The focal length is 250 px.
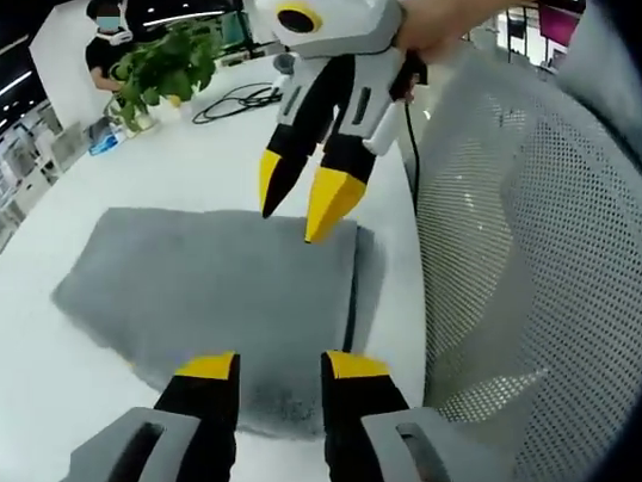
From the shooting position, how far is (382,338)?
0.17m

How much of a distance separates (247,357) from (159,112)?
790mm

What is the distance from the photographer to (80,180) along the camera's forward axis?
18.86 inches

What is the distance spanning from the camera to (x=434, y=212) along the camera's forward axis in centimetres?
23.0

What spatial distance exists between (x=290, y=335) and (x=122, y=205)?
0.37m

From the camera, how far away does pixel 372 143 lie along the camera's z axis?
0.436ft

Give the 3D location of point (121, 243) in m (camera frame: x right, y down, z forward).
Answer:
(-0.262, 0.004, 0.259)

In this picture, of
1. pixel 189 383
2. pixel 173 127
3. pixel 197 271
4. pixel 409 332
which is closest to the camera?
pixel 189 383

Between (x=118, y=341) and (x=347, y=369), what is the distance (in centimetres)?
22.1

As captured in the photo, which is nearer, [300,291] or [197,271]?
[300,291]

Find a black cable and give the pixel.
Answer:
[234,98]

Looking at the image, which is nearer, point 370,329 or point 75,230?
point 370,329

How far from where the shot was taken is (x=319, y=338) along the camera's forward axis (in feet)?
0.54

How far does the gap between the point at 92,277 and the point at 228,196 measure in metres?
0.22

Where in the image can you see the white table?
(13, 354)

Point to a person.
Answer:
(109,38)

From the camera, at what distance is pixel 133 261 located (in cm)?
23.6

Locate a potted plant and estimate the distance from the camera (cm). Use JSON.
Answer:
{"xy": [162, 68], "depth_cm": 43.4}

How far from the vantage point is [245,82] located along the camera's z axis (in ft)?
2.51

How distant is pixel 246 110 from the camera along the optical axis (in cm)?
52.5

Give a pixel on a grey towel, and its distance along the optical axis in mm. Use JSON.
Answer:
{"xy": [204, 289], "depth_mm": 203}

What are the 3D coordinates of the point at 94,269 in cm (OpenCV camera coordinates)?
(-29.9, 3.9, 23.6)
